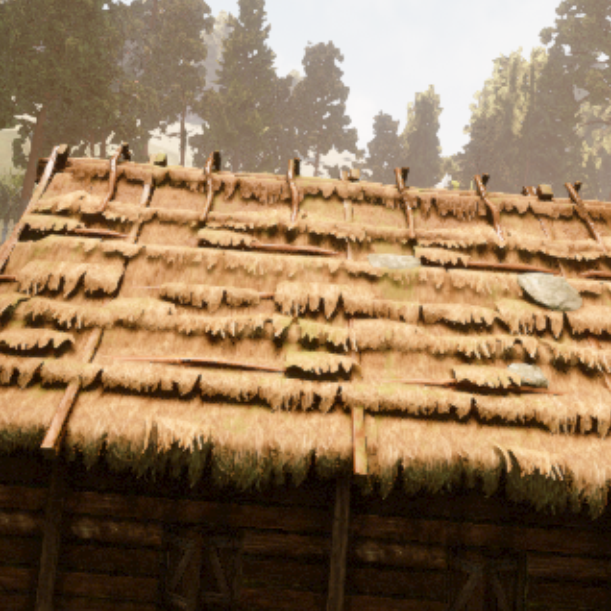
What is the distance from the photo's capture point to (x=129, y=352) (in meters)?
9.55

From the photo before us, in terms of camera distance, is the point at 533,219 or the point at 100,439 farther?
the point at 533,219

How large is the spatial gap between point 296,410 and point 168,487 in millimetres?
2099

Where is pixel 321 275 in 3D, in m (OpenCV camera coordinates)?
(0.28, -0.58, 10.85)

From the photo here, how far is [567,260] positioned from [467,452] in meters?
4.97

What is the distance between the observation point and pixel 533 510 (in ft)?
30.4

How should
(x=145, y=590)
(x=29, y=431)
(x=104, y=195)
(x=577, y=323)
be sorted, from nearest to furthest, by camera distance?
(x=29, y=431) < (x=145, y=590) < (x=577, y=323) < (x=104, y=195)

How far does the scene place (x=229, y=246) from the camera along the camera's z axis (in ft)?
37.0

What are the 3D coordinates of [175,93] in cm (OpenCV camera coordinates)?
(-1397, -2296, 6328)

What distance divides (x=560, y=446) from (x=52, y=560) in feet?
23.7

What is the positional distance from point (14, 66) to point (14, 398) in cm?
4623

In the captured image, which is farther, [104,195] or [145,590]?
[104,195]

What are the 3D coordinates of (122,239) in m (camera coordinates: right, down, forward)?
(-3.40, -1.27, 11.22)

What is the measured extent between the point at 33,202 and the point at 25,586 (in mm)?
6525

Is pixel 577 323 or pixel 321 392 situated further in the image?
pixel 577 323

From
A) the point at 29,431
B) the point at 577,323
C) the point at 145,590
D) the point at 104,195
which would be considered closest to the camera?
the point at 29,431

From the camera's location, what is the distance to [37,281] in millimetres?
10152

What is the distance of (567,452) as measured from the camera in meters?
9.04

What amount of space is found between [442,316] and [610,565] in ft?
13.6

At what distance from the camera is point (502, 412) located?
9235 millimetres

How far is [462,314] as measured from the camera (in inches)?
413

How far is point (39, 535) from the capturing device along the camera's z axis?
9030mm

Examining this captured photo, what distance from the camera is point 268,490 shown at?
29.9ft
